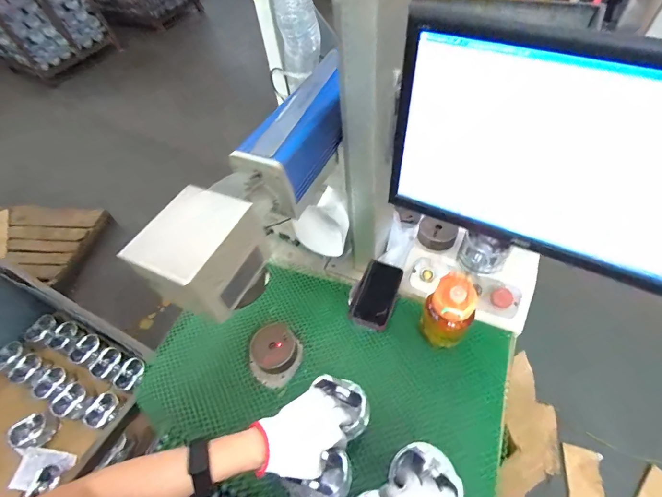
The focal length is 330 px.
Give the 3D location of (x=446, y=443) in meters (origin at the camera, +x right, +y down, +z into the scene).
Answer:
(0.201, 0.339, 0.569)

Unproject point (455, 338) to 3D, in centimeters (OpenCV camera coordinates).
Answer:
(24.1, 17.5, 63.3)

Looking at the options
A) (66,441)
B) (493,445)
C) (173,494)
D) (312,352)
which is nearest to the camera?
(173,494)

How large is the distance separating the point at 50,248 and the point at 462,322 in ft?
7.620

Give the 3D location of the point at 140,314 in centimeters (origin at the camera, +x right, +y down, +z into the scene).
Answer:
(-96.7, 33.5, 166.6)

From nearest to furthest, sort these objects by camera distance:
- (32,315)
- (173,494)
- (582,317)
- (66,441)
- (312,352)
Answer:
1. (173,494)
2. (312,352)
3. (66,441)
4. (32,315)
5. (582,317)

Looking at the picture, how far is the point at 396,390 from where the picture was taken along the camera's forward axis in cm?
63.2

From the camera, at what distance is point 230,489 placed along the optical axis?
61.4 centimetres

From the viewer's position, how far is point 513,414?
971 millimetres

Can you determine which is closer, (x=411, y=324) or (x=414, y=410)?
(x=414, y=410)

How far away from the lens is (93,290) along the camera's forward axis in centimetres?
178.5

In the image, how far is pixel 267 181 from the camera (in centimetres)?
45.8

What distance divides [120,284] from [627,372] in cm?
280.8

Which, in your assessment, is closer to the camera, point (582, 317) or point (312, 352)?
point (312, 352)

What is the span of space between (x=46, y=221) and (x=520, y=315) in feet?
8.418

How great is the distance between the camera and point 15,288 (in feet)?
3.523

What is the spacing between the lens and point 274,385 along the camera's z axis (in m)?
0.646

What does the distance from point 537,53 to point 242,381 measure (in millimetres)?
680

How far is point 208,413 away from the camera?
0.630 metres

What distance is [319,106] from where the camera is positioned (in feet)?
1.625

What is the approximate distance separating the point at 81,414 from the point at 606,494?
175.4cm

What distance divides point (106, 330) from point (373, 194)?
1.047 metres

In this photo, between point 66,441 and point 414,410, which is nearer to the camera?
point 414,410
